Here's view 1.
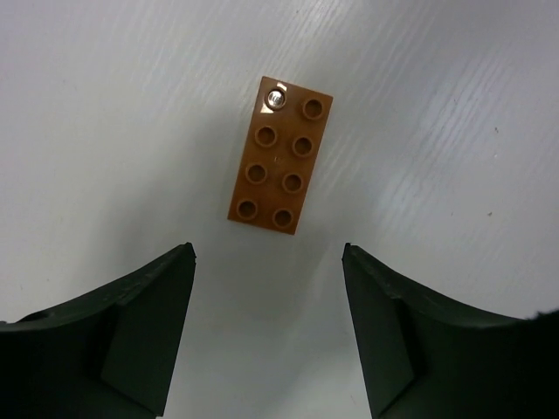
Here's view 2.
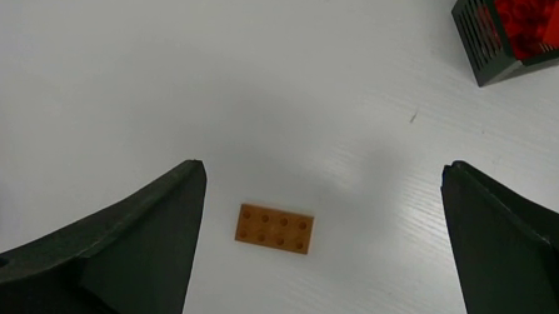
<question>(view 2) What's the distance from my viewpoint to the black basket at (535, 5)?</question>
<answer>38.5 cm</answer>
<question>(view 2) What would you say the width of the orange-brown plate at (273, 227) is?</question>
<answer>3.4 cm</answer>
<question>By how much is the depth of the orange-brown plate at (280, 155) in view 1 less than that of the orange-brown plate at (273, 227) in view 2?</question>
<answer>27.2 cm</answer>
